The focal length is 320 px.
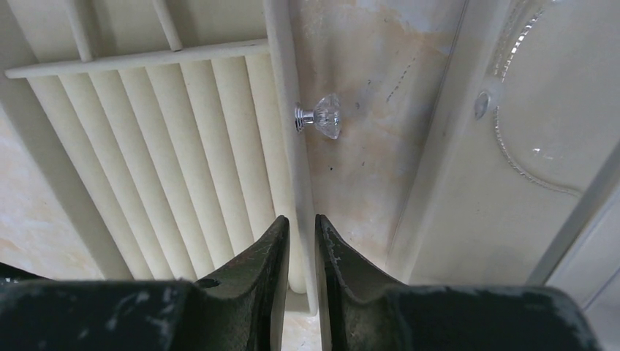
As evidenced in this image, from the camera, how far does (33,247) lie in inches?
9.20

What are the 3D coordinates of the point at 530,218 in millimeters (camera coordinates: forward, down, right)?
(163, 21, 115)

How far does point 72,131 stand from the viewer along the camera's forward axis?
0.171m

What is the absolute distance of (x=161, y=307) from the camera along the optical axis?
3.1cm

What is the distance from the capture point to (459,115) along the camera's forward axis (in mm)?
143

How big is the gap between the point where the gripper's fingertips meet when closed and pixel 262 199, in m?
0.037

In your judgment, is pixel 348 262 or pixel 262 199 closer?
pixel 348 262

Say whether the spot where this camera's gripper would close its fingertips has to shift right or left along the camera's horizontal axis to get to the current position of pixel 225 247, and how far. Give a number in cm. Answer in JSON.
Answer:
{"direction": "left", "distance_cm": 4.9}

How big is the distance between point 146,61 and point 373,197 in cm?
12.8

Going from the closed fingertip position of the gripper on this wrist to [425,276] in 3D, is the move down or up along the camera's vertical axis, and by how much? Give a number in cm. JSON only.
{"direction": "down", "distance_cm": 4.0}

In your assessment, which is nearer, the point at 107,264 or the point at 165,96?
the point at 165,96

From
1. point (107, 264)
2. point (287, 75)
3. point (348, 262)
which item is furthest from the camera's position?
point (107, 264)

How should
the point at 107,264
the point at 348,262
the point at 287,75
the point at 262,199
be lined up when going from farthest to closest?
1. the point at 107,264
2. the point at 262,199
3. the point at 287,75
4. the point at 348,262

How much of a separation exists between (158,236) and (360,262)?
160 millimetres

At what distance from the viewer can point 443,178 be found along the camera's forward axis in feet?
0.522

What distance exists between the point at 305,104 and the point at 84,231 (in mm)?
162

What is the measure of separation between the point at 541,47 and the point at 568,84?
0.021 meters

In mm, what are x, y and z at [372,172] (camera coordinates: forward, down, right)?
(163, -3, 32)

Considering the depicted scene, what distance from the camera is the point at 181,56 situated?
137 mm

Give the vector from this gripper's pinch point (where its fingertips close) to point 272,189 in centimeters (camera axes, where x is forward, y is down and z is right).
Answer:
(2.3, -1.4, -1.7)

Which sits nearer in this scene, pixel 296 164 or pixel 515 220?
pixel 296 164

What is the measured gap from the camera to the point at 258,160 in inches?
6.47

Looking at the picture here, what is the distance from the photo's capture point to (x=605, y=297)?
0.181 m

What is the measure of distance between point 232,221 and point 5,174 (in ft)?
0.499

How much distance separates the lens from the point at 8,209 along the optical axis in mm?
216

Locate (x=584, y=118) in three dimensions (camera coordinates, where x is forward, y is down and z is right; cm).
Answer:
(13.6, -2.6, 11.9)

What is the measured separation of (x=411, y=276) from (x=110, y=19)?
0.209 meters
